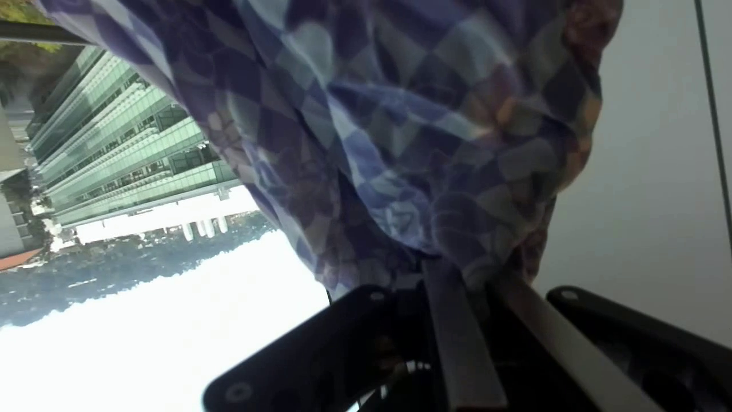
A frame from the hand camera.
closer one (the point at (x=582, y=302), the point at (x=457, y=354)) - the point at (x=457, y=354)
depth reading for the point at (x=411, y=298) - 0.122 metres
estimated 3D distance, the point at (x=549, y=331) to the point at (x=652, y=308) - 0.738 metres
sensor-to-point at (x=452, y=373) distance - 0.080 metres
foreground pick, the point at (x=608, y=309) vs the point at (x=652, y=308) - the point at (x=608, y=309)
3D distance between the point at (x=582, y=302) and the point at (x=457, y=354) - 0.052 metres
